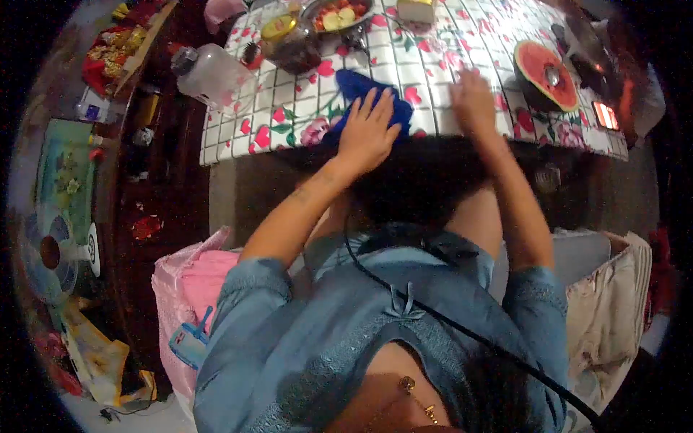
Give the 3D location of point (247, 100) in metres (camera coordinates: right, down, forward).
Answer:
(-0.256, -0.297, 0.485)

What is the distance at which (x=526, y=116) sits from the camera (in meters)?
0.33

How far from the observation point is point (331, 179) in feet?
1.18

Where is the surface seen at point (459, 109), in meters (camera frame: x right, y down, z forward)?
(0.202, -0.186, 0.325)

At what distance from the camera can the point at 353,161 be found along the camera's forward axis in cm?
37.2

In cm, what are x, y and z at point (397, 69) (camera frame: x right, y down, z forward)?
(11.3, -31.4, 40.0)

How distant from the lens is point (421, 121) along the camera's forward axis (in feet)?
1.26

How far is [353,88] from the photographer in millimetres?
417

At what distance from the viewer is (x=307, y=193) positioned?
348mm

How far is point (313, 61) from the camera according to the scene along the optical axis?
1.446 ft

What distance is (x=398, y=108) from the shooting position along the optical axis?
38.9 centimetres

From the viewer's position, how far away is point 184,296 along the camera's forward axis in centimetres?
57.3
